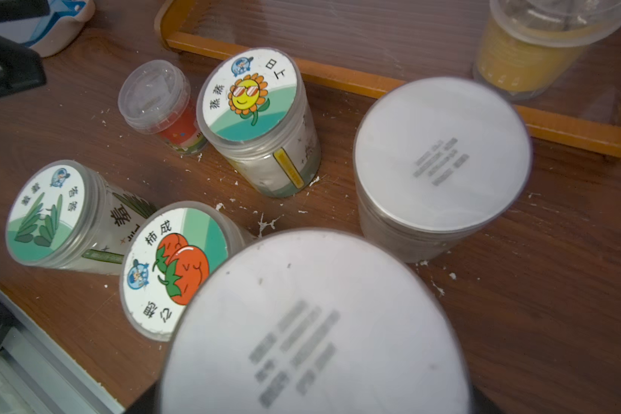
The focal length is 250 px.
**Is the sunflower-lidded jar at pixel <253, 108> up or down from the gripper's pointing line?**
Shift up.

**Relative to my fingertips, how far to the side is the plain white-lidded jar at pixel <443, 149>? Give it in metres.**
Best guess: 0.076 m to the right.

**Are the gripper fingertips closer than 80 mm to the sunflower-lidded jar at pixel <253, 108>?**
No

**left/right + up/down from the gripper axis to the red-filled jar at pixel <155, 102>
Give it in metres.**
The gripper should go 0.147 m to the left and 0.080 m up.

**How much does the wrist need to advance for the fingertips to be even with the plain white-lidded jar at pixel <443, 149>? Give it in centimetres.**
7.8 cm or so.

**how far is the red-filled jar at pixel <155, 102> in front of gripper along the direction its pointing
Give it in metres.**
Around 0.212 m to go.

